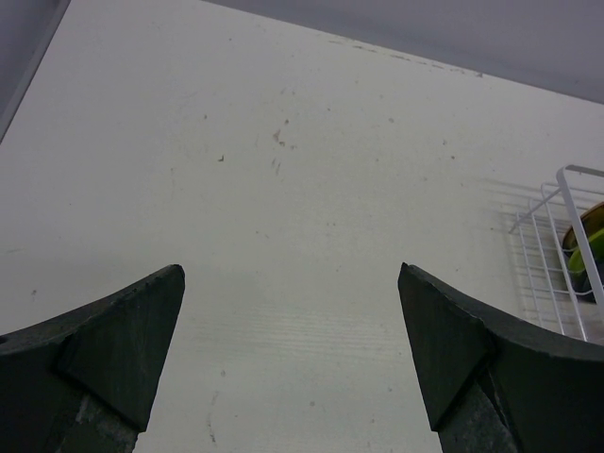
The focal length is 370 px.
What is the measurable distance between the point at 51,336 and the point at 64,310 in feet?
1.039

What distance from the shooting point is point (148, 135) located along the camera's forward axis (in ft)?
1.438

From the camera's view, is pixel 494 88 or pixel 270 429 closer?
pixel 270 429

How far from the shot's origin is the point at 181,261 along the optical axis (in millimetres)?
386

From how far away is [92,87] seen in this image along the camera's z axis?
1.469 ft

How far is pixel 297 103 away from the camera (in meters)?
0.518

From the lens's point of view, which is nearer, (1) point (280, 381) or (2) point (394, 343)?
(1) point (280, 381)

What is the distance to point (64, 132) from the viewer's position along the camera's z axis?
41.4cm

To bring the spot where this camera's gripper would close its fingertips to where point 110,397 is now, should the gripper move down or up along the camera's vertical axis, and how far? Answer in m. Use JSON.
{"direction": "down", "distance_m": 0.020}

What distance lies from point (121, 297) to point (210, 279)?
0.933 feet

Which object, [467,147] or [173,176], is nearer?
[173,176]

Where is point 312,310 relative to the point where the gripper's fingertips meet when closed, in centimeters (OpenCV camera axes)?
(1.3, 6.4, 25.1)

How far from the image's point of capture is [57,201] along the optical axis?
0.380 meters

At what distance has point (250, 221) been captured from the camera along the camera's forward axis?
425 millimetres

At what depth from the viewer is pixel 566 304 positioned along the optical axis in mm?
489

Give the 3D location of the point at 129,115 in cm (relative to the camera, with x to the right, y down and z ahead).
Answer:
(-21.7, -13.8, 44.4)

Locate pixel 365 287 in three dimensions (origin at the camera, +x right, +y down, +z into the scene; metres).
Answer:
(0.067, 0.067, 0.426)

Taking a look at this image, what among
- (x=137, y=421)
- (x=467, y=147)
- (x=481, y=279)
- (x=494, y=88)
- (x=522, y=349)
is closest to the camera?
(x=522, y=349)

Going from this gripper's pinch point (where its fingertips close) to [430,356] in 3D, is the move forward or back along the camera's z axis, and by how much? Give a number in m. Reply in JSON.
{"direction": "back", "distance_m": 0.037}

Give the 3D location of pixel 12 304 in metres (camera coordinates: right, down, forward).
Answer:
(-0.270, 0.068, 0.332)

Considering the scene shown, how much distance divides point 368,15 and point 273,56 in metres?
0.192

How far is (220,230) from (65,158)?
188 mm

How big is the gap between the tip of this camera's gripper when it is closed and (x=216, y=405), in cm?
24.8

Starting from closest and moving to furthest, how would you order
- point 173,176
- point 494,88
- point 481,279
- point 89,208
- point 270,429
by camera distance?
point 270,429, point 89,208, point 173,176, point 481,279, point 494,88

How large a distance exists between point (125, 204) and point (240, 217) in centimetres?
12.4

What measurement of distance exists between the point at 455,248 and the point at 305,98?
0.961 ft

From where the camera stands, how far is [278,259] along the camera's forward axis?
41.4 cm
